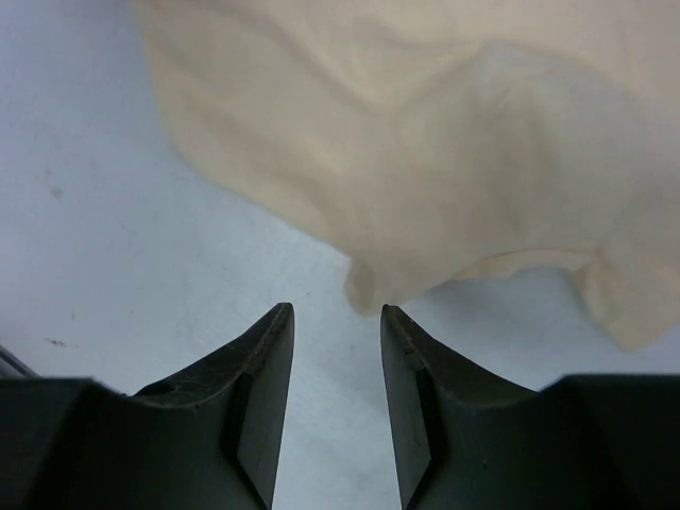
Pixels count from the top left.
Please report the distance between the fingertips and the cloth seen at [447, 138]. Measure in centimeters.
Roughly 9.3cm
